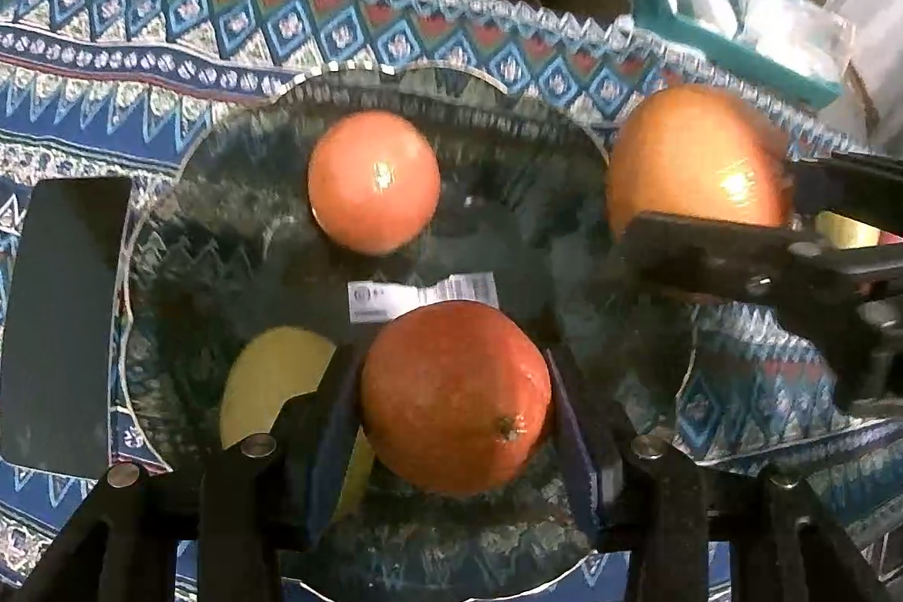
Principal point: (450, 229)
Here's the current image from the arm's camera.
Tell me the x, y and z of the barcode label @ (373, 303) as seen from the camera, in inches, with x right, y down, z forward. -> -1.4, 1.3, 8.9
